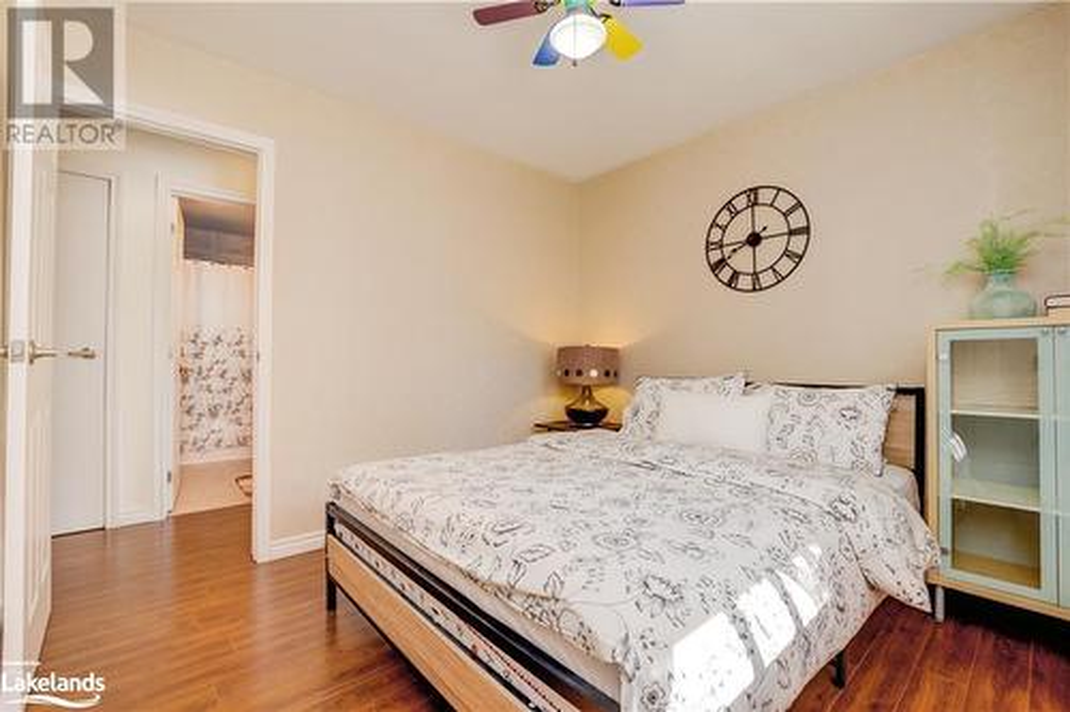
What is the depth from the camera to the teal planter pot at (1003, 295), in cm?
205.1
